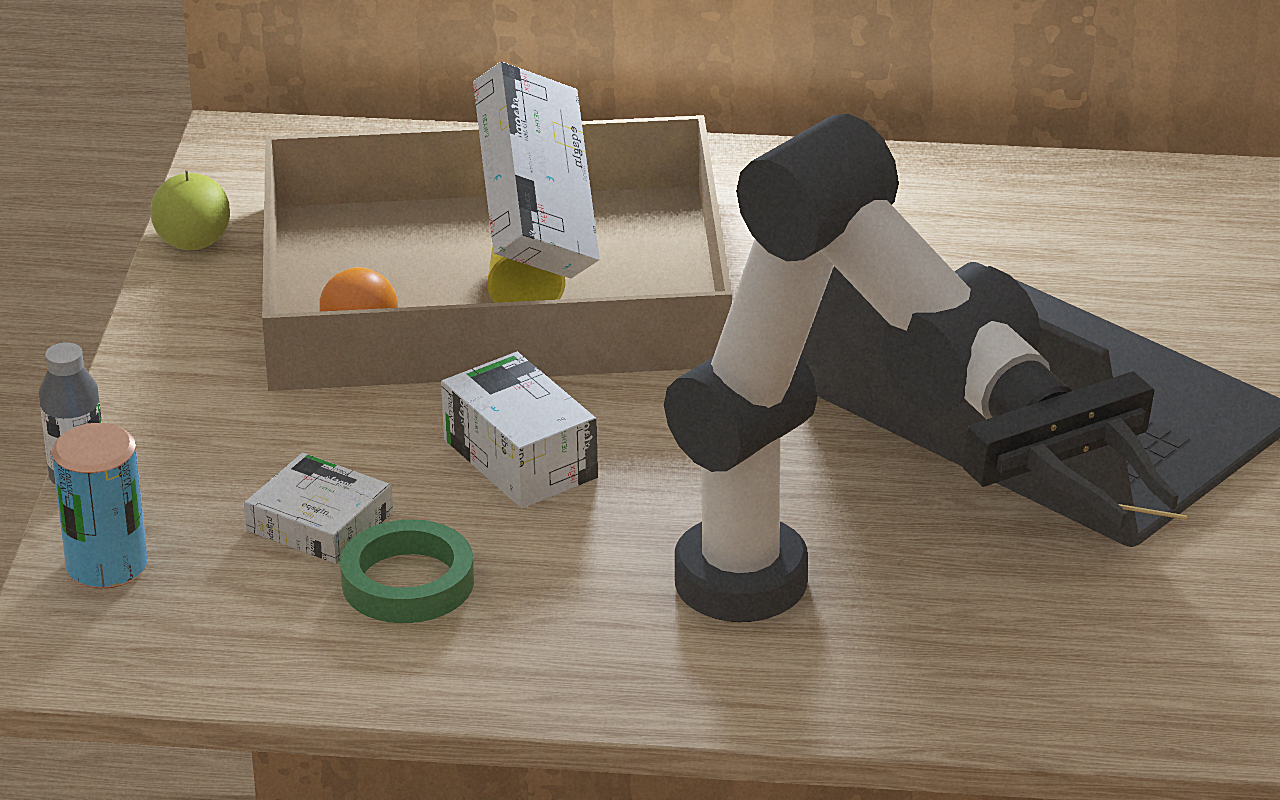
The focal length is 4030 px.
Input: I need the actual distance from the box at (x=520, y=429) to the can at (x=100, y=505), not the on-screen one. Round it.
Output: 35 centimeters
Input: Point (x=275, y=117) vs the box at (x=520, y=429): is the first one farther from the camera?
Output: yes
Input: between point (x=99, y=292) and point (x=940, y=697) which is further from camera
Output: point (x=99, y=292)
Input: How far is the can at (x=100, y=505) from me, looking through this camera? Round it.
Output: 318 centimeters
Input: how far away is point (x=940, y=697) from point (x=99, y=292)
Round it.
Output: 238 centimeters
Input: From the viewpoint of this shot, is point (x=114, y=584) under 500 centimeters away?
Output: yes
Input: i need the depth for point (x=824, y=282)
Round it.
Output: 300 centimeters
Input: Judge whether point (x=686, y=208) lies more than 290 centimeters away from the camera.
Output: yes
